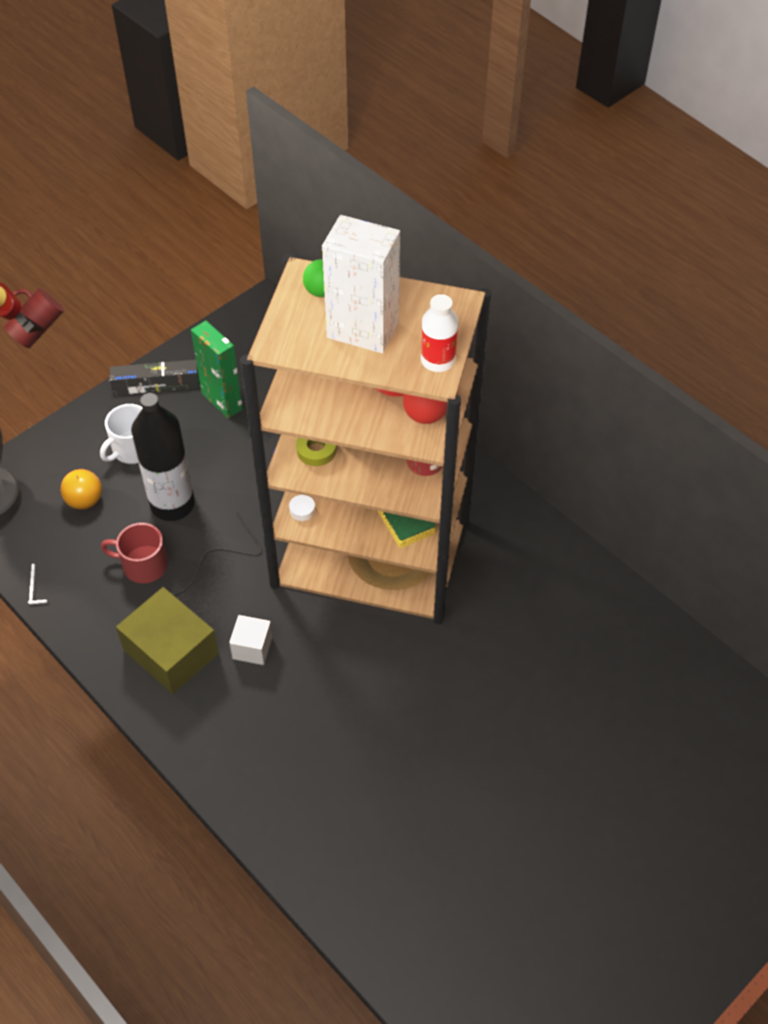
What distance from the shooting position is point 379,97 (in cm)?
437.2

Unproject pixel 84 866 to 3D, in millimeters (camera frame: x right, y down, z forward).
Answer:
(-656, 776, 2816)

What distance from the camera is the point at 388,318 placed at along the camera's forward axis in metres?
1.88

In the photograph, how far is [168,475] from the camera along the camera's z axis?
2.38m

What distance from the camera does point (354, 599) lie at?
2384mm

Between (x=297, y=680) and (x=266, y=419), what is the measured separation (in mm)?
518

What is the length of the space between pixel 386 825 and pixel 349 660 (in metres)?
0.32

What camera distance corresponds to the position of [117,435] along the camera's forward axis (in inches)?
102.62

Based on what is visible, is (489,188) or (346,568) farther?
(489,188)

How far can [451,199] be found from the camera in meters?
4.07

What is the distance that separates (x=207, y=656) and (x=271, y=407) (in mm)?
510

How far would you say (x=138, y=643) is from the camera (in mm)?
2240

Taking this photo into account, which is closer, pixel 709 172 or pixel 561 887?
pixel 561 887

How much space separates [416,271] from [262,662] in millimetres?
778

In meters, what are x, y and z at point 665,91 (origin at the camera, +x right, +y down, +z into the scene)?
(0.953, -1.424, 4.353)

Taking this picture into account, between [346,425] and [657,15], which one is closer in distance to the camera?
[346,425]

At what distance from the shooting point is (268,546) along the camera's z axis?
2.29 meters
